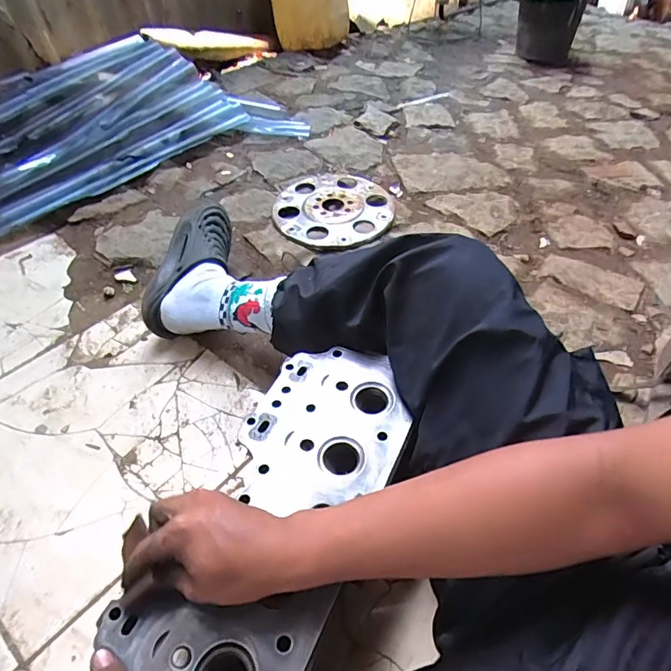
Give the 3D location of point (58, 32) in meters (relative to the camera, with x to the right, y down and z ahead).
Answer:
(-0.720, -0.787, 1.211)

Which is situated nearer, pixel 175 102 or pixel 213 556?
pixel 213 556

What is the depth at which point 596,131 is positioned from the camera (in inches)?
53.10

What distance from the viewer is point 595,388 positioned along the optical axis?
1.540 ft

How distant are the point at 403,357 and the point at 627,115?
1379 millimetres

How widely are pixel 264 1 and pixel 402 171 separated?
1.002m

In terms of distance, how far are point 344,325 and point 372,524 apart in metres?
0.272

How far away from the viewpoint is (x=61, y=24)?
1208 millimetres

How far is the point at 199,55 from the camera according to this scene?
58.91 inches

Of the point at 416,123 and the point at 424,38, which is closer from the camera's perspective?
the point at 416,123

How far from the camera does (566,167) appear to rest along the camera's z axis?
1227 mm

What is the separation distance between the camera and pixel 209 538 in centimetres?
36.6

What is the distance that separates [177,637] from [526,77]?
186.4 centimetres

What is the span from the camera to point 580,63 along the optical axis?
66.68 inches

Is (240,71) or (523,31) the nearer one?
(240,71)

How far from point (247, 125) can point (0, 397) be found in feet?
2.947

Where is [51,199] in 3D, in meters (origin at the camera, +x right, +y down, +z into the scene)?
(-0.611, -0.292, 1.003)

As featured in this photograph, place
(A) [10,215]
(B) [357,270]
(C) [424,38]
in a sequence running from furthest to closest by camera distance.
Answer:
(C) [424,38] → (A) [10,215] → (B) [357,270]

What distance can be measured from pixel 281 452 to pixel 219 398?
0.249 m

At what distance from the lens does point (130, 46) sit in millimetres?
1258

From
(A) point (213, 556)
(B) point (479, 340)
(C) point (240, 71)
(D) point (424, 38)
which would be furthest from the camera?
(D) point (424, 38)

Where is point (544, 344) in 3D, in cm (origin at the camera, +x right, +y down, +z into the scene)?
(20.4, 0.9, 45.5)

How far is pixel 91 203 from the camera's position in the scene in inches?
40.30
